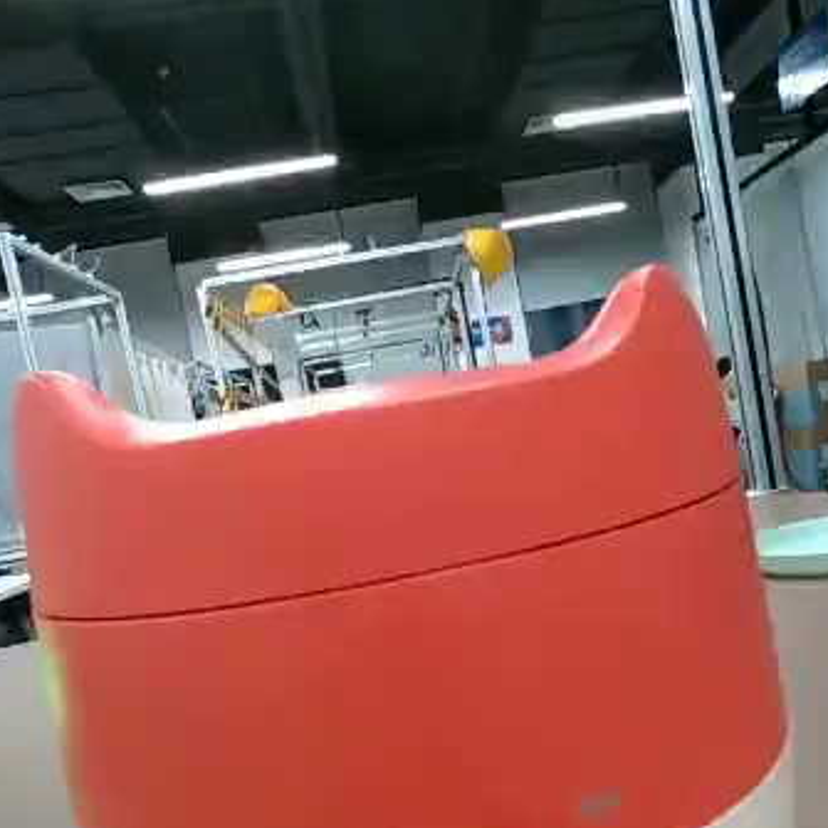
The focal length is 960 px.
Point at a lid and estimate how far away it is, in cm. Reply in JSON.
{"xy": [433, 473], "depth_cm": 16.3}
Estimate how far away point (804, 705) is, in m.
0.50
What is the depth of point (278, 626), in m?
0.16
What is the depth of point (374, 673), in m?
0.17
